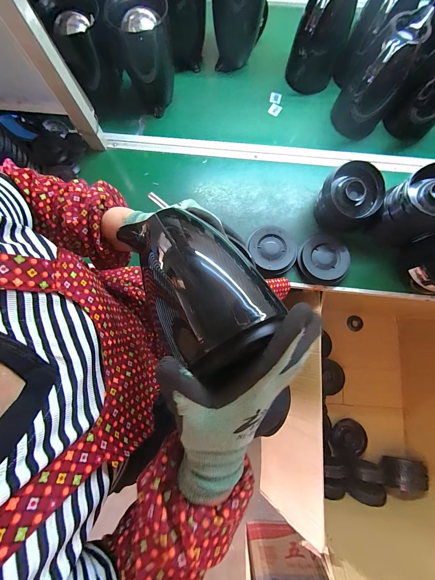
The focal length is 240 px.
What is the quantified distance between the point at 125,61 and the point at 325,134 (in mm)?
555

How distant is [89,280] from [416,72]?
0.803m

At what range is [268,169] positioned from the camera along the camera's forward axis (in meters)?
0.629

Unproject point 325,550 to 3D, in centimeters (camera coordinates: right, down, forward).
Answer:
(22.7, 54.6, 49.5)

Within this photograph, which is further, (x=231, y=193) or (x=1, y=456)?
(x=231, y=193)

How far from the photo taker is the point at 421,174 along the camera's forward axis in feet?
1.520

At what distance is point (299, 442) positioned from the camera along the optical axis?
0.589 m

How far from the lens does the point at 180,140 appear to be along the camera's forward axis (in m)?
0.634

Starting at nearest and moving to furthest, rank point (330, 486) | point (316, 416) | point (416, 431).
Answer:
1. point (316, 416)
2. point (330, 486)
3. point (416, 431)

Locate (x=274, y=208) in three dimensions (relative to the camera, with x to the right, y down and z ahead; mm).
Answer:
(146, -210, 607)

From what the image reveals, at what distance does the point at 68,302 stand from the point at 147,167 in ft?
1.628

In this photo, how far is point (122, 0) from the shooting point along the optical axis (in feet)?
1.628

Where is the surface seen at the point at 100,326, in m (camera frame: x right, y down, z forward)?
(-0.141, 0.044, 0.284)

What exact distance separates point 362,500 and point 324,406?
0.951 feet

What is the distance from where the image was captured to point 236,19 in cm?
61.5

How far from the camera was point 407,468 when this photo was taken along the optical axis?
763mm

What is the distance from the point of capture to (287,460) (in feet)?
2.028

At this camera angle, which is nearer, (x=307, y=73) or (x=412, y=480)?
(x=307, y=73)

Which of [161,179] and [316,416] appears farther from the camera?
[161,179]

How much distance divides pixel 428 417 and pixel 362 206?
812 millimetres

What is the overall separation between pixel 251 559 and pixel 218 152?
146.6 centimetres

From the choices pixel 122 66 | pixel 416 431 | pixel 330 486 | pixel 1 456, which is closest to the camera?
pixel 1 456

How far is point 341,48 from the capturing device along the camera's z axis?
596 mm
